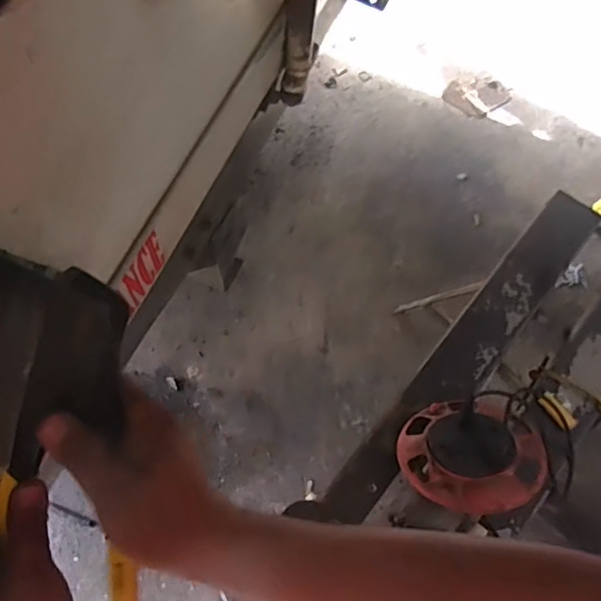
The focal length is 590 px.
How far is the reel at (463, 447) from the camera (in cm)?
88.7
